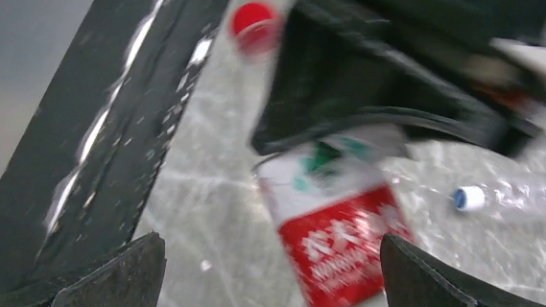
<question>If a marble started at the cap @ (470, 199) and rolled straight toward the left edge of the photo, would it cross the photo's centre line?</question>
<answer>yes</answer>
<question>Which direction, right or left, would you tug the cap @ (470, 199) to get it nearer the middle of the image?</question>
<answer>left</answer>
